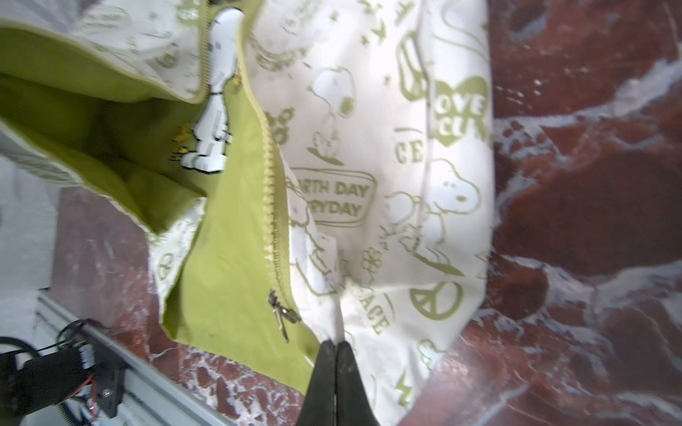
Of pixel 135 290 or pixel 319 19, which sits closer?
pixel 319 19

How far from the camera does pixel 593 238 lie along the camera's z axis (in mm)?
118

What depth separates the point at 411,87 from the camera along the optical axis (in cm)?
12.6

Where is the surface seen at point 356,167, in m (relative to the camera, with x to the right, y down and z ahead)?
(0.015, -0.029, 0.154)

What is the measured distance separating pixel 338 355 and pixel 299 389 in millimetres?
144

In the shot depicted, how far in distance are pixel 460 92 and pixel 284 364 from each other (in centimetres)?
21.7

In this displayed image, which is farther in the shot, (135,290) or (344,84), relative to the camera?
(135,290)

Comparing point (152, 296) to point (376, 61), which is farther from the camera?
point (152, 296)

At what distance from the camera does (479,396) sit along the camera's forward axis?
0.451 feet

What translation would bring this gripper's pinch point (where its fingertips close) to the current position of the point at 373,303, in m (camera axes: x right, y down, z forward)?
(0.027, 0.002, 0.057)

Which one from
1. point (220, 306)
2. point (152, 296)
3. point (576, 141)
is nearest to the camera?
point (576, 141)

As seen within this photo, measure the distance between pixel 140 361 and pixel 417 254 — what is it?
380 mm

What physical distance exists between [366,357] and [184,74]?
0.304 meters

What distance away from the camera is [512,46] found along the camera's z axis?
13.8 centimetres

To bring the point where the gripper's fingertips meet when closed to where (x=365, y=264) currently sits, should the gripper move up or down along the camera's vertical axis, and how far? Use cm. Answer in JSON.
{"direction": "up", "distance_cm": 2.1}

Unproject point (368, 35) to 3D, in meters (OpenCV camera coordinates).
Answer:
(0.022, -0.105, 0.150)

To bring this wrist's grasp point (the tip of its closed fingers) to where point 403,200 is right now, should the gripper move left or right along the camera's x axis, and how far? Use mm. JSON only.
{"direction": "right", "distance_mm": 41}

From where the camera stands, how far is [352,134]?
155 millimetres

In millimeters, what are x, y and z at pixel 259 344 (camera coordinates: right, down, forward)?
(-65, 109, 215)

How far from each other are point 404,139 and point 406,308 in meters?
0.092

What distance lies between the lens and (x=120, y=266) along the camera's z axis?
13.94 inches

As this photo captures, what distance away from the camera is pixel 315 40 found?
0.170m

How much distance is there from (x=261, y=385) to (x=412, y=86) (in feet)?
0.810

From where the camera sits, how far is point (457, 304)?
13.2cm

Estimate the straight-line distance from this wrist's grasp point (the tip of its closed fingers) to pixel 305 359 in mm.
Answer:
113

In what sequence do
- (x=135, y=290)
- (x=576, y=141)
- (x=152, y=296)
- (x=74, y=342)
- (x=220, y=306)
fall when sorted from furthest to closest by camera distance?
(x=74, y=342), (x=135, y=290), (x=152, y=296), (x=220, y=306), (x=576, y=141)

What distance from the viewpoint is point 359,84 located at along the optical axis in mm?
153
